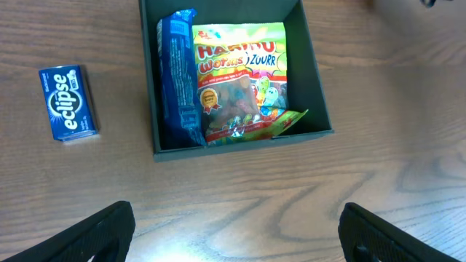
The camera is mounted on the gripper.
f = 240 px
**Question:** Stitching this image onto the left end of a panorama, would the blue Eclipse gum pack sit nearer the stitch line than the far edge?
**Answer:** no

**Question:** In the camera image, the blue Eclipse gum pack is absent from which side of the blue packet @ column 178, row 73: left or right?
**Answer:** right

